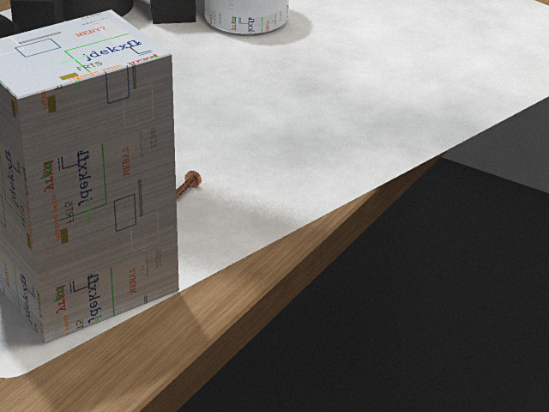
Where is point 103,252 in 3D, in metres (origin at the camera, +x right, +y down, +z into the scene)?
(-0.098, 0.027, 0.694)

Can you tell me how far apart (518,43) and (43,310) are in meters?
0.529

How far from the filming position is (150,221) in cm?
70.3

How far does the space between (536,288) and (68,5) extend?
134.7cm

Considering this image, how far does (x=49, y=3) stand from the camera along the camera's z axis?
39.66 inches

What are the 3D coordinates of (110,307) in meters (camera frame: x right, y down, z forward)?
(-0.098, 0.060, 0.718)

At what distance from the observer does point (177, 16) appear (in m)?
1.055

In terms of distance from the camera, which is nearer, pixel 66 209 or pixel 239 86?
pixel 66 209

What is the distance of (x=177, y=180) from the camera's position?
2.786ft

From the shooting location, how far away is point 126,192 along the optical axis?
26.86 inches

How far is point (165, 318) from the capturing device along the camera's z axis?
724mm

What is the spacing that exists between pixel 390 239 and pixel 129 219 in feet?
5.361

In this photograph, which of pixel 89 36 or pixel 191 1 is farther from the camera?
pixel 191 1

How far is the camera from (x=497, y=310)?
212.8cm

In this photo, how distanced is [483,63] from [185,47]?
0.819ft

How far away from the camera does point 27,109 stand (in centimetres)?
61.7

